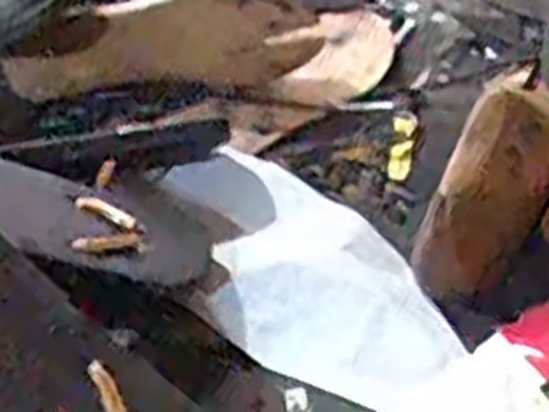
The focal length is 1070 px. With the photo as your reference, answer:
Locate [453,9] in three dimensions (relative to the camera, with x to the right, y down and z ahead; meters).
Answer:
(0.149, -0.164, 0.890)

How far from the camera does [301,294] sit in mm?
653

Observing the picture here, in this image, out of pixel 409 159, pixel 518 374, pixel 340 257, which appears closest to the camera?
pixel 518 374

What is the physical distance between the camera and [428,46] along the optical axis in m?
0.859

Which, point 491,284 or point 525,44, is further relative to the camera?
point 525,44

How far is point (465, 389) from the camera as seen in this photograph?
0.604m

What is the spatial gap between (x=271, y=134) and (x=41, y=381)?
284 mm

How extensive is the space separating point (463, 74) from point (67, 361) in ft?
1.318

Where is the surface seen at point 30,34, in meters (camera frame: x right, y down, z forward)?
(-0.173, -0.122, 0.787)

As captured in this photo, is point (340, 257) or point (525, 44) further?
point (525, 44)

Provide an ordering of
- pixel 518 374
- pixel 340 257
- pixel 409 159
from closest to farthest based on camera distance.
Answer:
pixel 518 374, pixel 340 257, pixel 409 159

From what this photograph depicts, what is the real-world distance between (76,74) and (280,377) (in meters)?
0.296

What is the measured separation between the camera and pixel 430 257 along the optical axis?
641mm

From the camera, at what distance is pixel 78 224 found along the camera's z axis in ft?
2.086

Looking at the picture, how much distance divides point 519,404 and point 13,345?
0.273 meters

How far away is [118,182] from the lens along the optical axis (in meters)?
0.679

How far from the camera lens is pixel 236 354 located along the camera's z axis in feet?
2.048

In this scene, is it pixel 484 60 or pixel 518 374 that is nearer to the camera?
pixel 518 374

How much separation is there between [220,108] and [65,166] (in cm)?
14.2

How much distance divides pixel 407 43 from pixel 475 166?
246 millimetres

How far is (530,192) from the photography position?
0.661m

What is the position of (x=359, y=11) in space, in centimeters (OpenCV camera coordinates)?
(7.1, -16.0, 88.5)

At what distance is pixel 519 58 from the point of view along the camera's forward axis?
2.657 ft
